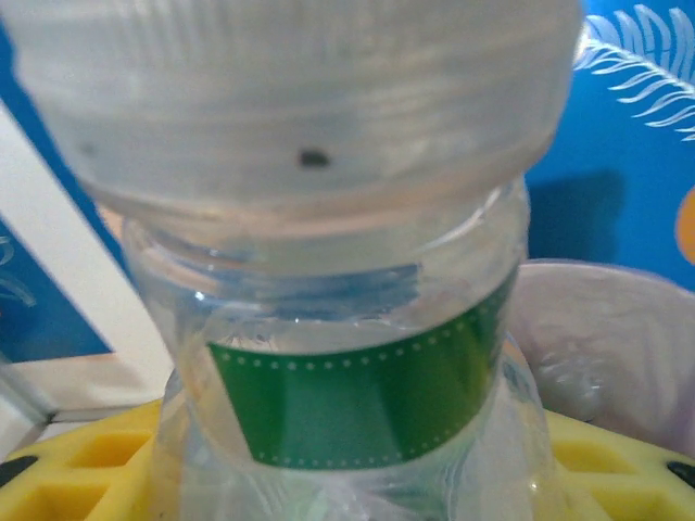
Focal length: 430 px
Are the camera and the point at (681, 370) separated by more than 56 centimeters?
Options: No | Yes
No
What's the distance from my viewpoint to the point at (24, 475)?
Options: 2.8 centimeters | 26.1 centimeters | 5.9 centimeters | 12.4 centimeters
5.9 centimeters
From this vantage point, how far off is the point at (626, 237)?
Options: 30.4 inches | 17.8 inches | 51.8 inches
17.8 inches
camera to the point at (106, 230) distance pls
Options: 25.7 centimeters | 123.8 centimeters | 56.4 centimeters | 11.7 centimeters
56.4 centimeters
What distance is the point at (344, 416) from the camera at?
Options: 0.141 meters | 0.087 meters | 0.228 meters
0.087 meters
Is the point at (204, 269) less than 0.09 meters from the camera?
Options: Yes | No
No
